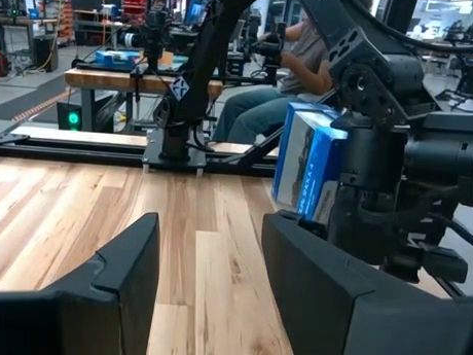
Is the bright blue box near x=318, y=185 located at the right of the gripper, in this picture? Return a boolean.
True
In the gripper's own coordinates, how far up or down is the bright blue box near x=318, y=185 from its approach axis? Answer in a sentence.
The TCP, moving up or down in gripper coordinates to center on the bright blue box near x=318, y=185, needs to go 102 mm down.
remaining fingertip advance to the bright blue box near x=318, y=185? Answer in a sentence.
In the gripper's forward direction, the gap from the tips to the bright blue box near x=318, y=185 measures 289 mm.
